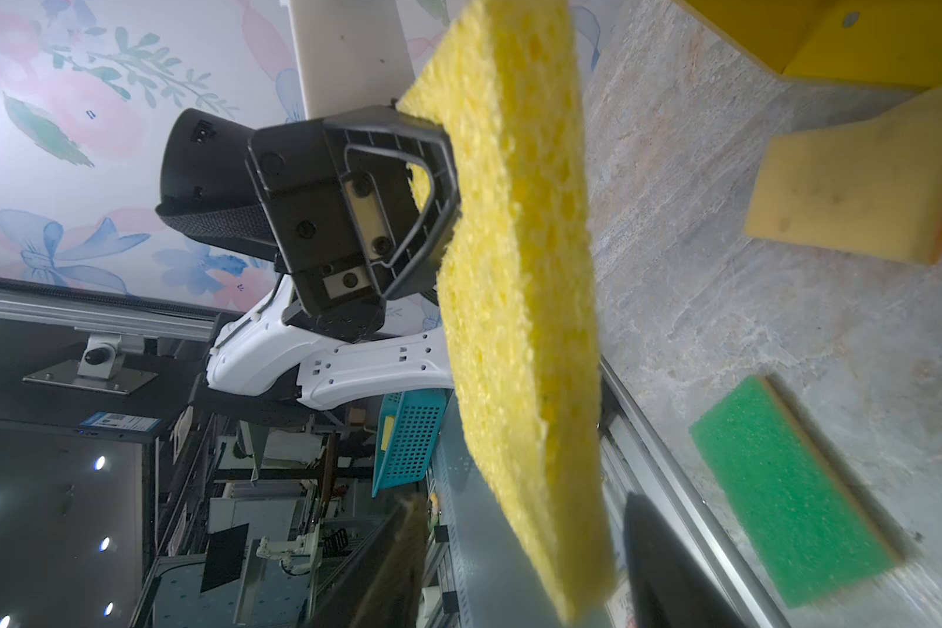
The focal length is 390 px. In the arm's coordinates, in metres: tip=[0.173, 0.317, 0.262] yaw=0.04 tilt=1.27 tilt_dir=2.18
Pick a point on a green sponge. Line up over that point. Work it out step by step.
Green sponge: pixel (821, 546)
Going straight down, the gripper lands at: (928, 506)
Offset right in the picture ≈ -0.050 m
Offset up in the picture ≈ -0.020 m
Picture right, in the arm's axes = (cos(yaw), sin(yaw)) = (cos(0.04), sin(0.04)) = (0.999, 0.040)
Picture up, in the arm's axes = (-sin(yaw), cos(yaw)) = (-0.040, 0.999)
Move = offset right × picture right + offset up × picture up = -0.050 × (0.999, 0.040) + (-0.020) × (-0.040, 0.999) = (-0.049, -0.022) m
Goal = tip + move = (0.173, 0.317) + (-0.049, -0.022) = (0.124, 0.295) m
Distance to move = √((-0.049)² + (-0.022)²) = 0.054 m
Lined up before the move (within 0.02 m)? 0.054 ≥ 0.02, so no
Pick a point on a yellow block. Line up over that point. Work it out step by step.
Yellow block: pixel (860, 187)
Going straight down, the gripper lands at: (928, 506)
Offset right in the picture ≈ 0.040 m, after correcting for the viewing angle (in raw pixels, the point is left of the landing spot)
Offset up in the picture ≈ 0.150 m
Picture right, in the arm's axes = (cos(yaw), sin(yaw)) = (cos(0.04), sin(0.04)) = (0.999, 0.040)
Picture up, in the arm's axes = (-sin(yaw), cos(yaw)) = (-0.040, 0.999)
Move = offset right × picture right + offset up × picture up = 0.040 × (0.999, 0.040) + 0.150 × (-0.040, 0.999) = (0.034, 0.151) m
Goal = tip + move = (0.173, 0.317) + (0.034, 0.151) = (0.207, 0.468) m
Distance to move = √(0.034² + 0.151²) = 0.155 m
Lined up before the move (within 0.02 m)? 0.155 ≥ 0.02, so no
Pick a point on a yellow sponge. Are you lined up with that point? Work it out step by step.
Yellow sponge: pixel (497, 88)
Going straight down, the gripper lands at: (928, 506)
Offset right in the picture ≈ 0.050 m, after correcting for the viewing angle (in raw pixels, the point is left of the landing spot)
Offset up in the picture ≈ 0.064 m
Picture right, in the arm's axes = (cos(yaw), sin(yaw)) = (cos(0.04), sin(0.04)) = (0.999, 0.040)
Picture up, in the arm's axes = (-sin(yaw), cos(yaw)) = (-0.040, 0.999)
Move = offset right × picture right + offset up × picture up = 0.050 × (0.999, 0.040) + 0.064 × (-0.040, 0.999) = (0.047, 0.066) m
Goal = tip + move = (0.173, 0.317) + (0.047, 0.066) = (0.220, 0.383) m
Distance to move = √(0.047² + 0.066²) = 0.081 m
Lined up (within 0.02 m)? 0.081 ≥ 0.02, so no
